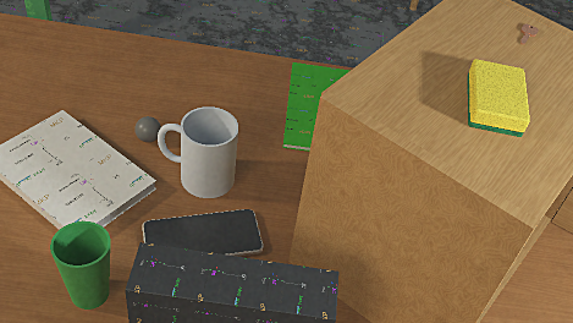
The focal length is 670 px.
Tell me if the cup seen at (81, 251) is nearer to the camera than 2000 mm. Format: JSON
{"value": true}
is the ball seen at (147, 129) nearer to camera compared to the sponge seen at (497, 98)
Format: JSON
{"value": false}
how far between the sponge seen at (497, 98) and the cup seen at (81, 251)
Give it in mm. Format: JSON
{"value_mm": 523}
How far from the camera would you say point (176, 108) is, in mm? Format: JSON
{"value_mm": 1111}
